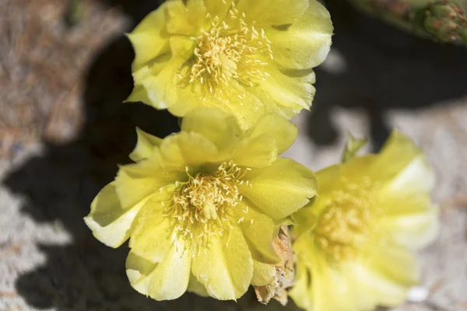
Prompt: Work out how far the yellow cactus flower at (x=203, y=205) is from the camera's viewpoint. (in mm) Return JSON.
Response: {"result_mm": 254}

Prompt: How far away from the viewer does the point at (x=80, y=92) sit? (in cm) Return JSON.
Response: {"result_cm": 32.8}

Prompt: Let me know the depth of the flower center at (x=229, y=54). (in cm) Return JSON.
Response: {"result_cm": 26.2}

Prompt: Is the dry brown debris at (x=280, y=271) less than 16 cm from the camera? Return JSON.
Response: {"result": false}

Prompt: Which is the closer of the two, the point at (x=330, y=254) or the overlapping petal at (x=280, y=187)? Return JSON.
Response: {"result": "overlapping petal at (x=280, y=187)"}

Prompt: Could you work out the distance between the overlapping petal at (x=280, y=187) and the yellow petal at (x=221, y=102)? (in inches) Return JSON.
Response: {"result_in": 1.5}

